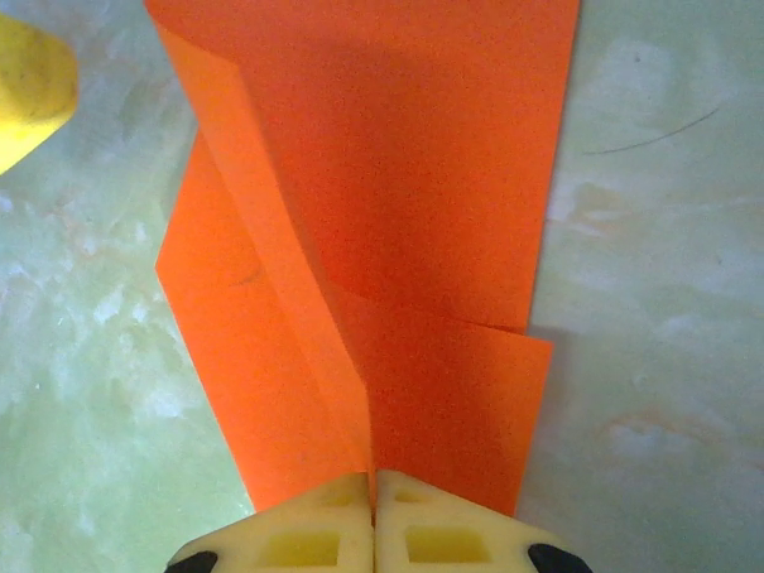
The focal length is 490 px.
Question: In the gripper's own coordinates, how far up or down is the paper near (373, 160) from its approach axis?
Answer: up: 0.055 m

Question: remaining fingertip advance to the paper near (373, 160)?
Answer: 0.044 m

